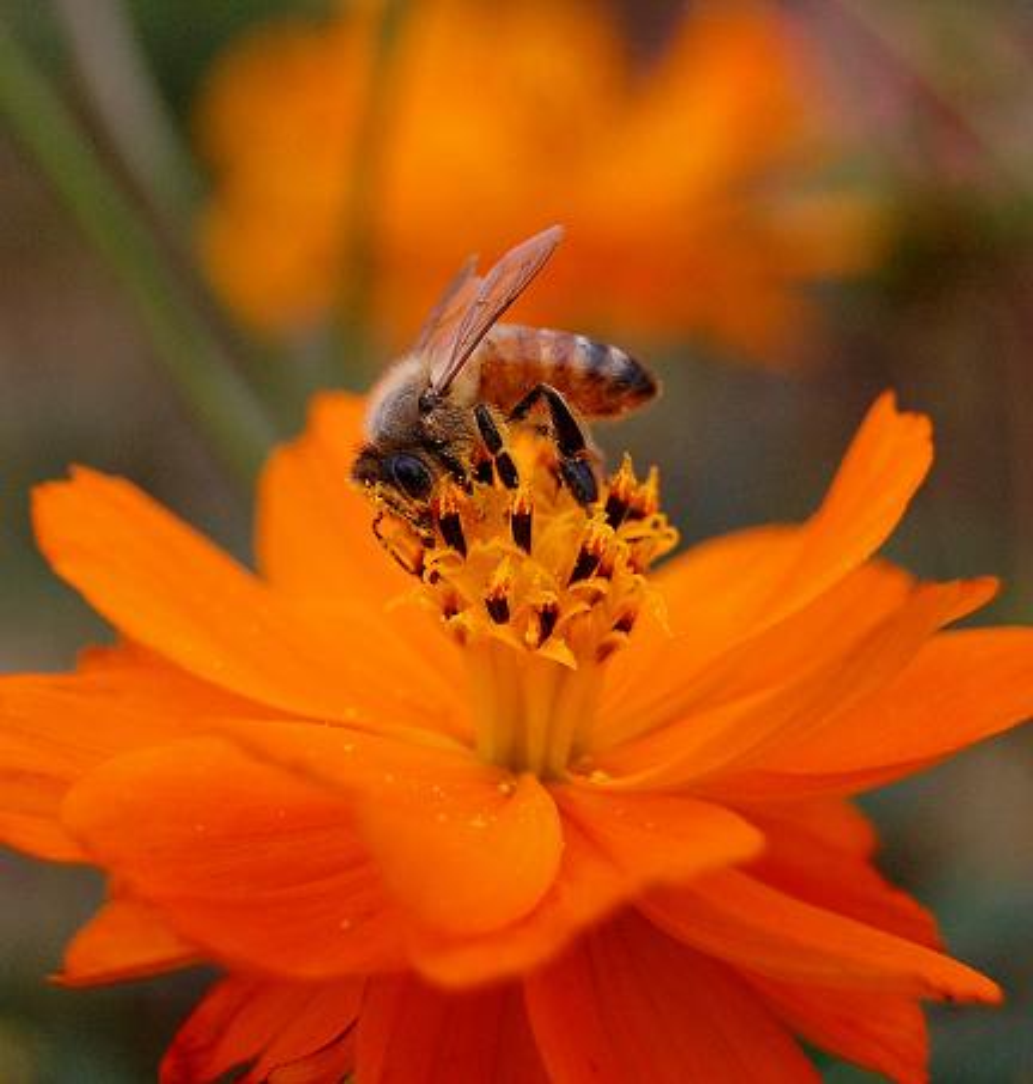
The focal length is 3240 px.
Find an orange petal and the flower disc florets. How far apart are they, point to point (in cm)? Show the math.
Orange petal: pixel (211, 609), depth ≈ 12.4 cm
Flower disc florets: pixel (536, 594), depth ≈ 12.2 cm
Gap across the image ≈ 1.2 cm
Depth gap = 12.4 − 12.2 = 0.2 cm
Straight-line distance = √(gap across the image² + depth gap²) = √(1.2² + 0.2²) = 1.2 cm
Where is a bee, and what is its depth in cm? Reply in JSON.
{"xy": [489, 393], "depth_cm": 12.5}
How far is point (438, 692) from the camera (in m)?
0.13
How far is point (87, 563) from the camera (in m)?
0.12
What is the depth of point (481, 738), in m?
0.12
